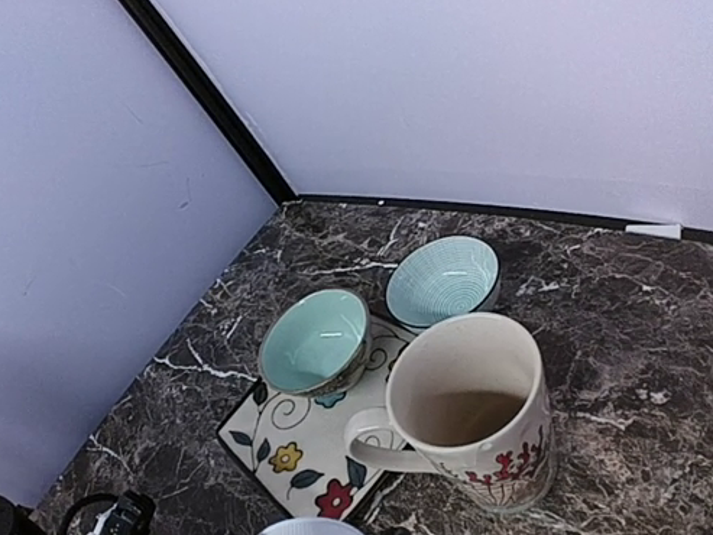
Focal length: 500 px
The spot at pixel (635, 239) vs the spot at pixel (84, 464), which is nearer the lens? -> The spot at pixel (635, 239).
Depth estimate for the spot at pixel (690, 331), please. -> 35 centimetres.
When you look at this photo, can you tell me which of the two, the spot at pixel (346, 330) or the spot at pixel (81, 356), is positioned farther away from the camera that took it? -> The spot at pixel (81, 356).
Give me the range from the camera to the spot at pixel (434, 64). -> 49 centimetres.
Distance of the spot at pixel (541, 318) from the lens? -> 44 centimetres.
